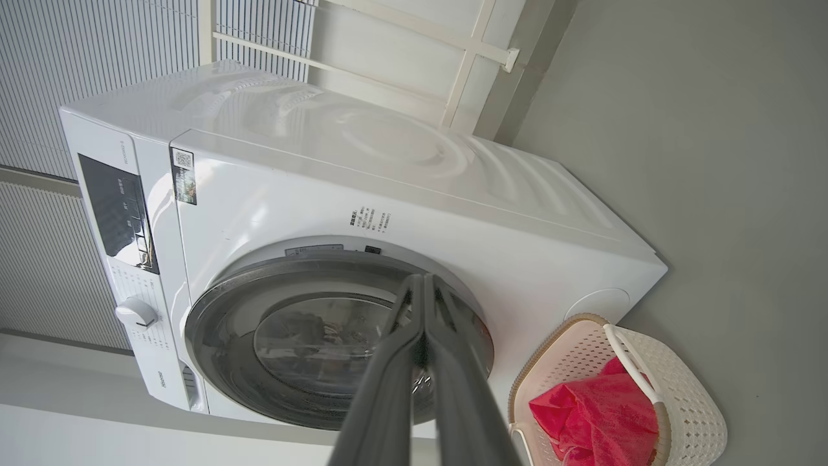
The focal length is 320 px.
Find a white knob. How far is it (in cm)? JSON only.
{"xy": [136, 314], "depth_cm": 44.5}
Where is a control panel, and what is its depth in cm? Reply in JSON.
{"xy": [116, 207], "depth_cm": 36.7}
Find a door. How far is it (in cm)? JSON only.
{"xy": [220, 362], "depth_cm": 48.3}
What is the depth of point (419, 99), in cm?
111.9
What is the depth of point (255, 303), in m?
0.424
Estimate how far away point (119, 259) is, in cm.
40.8
